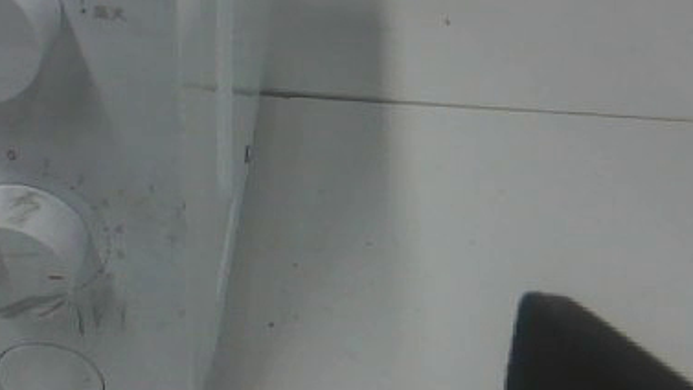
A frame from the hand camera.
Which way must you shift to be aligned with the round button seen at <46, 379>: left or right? left
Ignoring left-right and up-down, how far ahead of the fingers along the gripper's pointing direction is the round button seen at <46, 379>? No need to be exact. 15 centimetres
